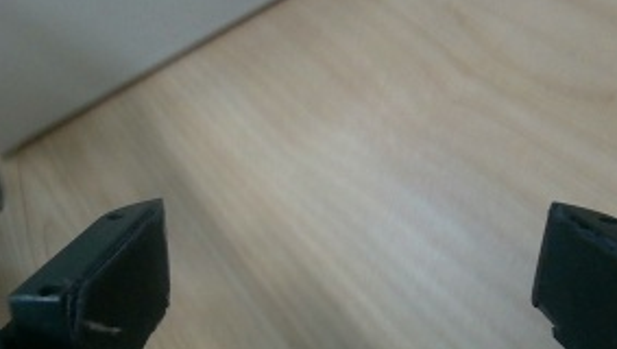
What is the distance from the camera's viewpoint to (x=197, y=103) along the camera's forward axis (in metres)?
0.24

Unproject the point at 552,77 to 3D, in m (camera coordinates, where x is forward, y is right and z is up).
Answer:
(0.215, 0.109, 0.043)

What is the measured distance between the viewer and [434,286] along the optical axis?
164 mm

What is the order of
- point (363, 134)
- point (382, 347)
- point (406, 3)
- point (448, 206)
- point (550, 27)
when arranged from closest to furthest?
point (382, 347), point (448, 206), point (363, 134), point (550, 27), point (406, 3)

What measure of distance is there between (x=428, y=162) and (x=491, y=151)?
26 millimetres

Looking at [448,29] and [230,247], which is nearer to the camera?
[230,247]

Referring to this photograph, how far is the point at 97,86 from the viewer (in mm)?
247

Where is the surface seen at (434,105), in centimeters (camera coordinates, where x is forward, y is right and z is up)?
(21.6, 5.7, 3.1)

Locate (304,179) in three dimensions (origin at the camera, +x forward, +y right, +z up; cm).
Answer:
(20.2, -0.2, -0.3)

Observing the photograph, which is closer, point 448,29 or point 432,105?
point 432,105

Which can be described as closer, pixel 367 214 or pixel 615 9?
pixel 367 214

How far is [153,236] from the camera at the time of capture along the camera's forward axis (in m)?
0.09

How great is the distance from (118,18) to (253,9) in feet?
0.25

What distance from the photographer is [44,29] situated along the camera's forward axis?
0.22m

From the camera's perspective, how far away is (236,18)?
273 millimetres

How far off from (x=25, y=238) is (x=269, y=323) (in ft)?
0.40

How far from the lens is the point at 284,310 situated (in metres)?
0.17

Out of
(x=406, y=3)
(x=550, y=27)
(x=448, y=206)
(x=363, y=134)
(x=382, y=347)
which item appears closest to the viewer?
(x=382, y=347)

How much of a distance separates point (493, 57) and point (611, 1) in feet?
0.23

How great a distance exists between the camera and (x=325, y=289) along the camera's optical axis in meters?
0.17

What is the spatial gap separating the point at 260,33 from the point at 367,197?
0.13m

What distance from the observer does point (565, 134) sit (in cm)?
19.5

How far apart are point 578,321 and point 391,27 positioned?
0.20 meters
